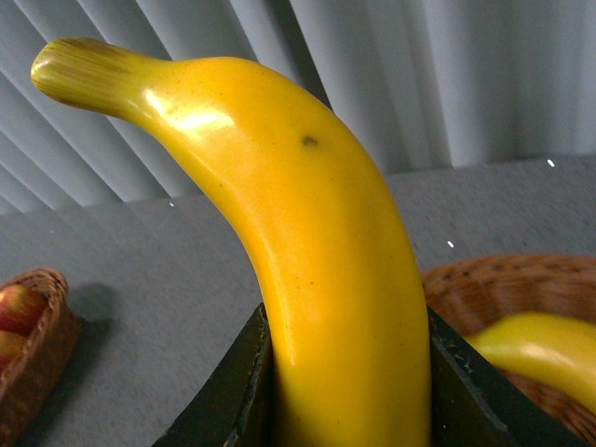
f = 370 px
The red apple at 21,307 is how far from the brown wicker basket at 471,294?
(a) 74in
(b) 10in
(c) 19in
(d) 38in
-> (c) 19in
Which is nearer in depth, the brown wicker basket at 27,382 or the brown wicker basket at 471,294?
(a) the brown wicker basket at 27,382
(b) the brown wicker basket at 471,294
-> (b) the brown wicker basket at 471,294
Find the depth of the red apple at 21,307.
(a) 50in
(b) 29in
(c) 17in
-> (c) 17in
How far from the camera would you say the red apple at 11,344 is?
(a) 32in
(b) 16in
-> (b) 16in
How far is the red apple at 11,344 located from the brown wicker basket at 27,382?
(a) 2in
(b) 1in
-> (a) 2in
